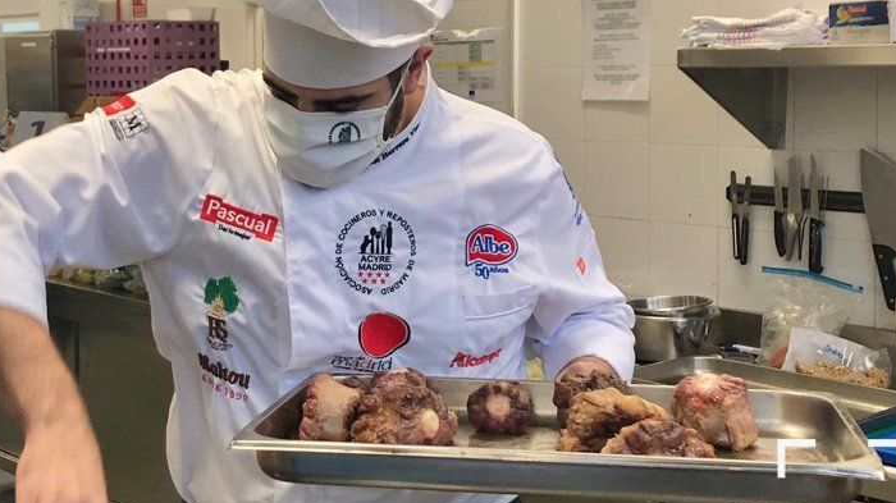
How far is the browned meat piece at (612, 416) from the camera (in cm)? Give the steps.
Edge pixels: (558, 449), (656, 404)
Real span ≈ 12.4 cm
Span in pixels = √((656 - 558)² + (449 - 404)²) = 108 px
Focal length ≈ 1240 px
Distance = focal length · real span / span in pixels = 1240 · 12.4 / 108 = 142.4 cm
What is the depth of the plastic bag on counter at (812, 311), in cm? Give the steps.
Edge pixels: (761, 292), (862, 292)
Real span ≈ 24.3 cm
Span in pixels = 862 - 761 = 101 px
Distance = focal length · real span / span in pixels = 1240 · 24.3 / 101 = 298.3 cm
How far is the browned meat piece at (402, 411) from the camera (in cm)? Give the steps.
Edge pixels: (349, 425), (457, 424)
Real span ≈ 12.1 cm
Span in pixels = √((457 - 349)² + (425 - 424)²) = 108 px
Distance = focal length · real span / span in pixels = 1240 · 12.1 / 108 = 138.9 cm
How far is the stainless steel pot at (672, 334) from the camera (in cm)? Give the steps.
Edge pixels: (635, 337), (720, 328)
Real span ≈ 20.8 cm
Span in pixels = √((720 - 635)² + (337 - 328)²) = 85 px
Distance = focal length · real span / span in pixels = 1240 · 20.8 / 85 = 303.4 cm
